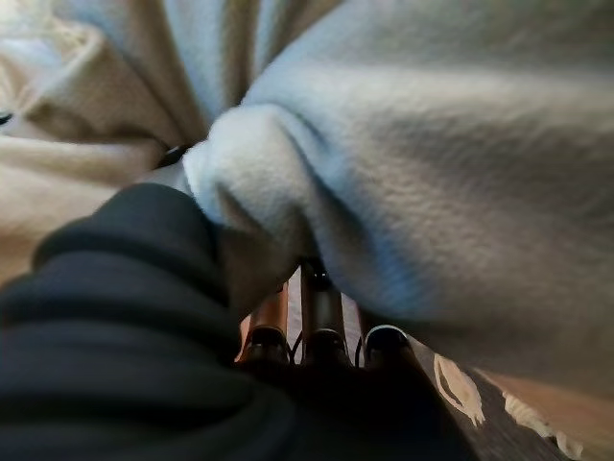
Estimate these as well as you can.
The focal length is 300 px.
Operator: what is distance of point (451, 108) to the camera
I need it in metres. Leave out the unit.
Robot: 0.041
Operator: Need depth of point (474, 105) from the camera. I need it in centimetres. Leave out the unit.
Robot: 3.9
